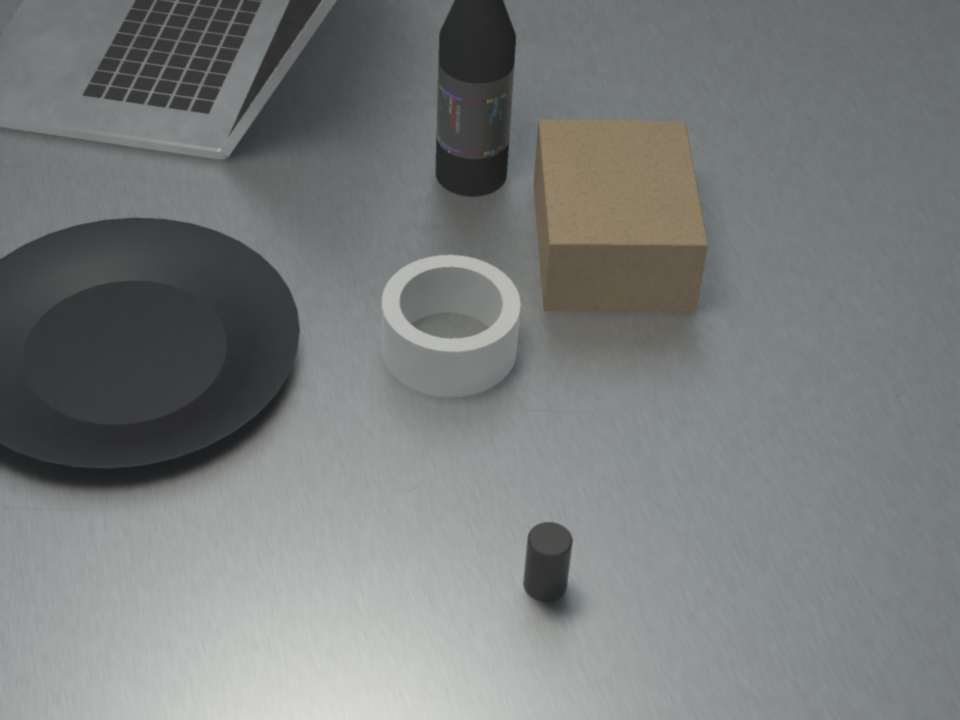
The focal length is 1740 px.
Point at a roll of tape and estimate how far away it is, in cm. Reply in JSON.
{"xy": [450, 295], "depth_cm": 132.2}
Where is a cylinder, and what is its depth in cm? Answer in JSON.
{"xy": [547, 561], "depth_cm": 111.6}
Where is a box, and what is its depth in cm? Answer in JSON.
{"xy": [618, 216], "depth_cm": 131.4}
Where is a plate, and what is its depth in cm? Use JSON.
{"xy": [137, 341], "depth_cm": 129.5}
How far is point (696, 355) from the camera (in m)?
1.314
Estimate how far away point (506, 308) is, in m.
1.272
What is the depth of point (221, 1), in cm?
158.9
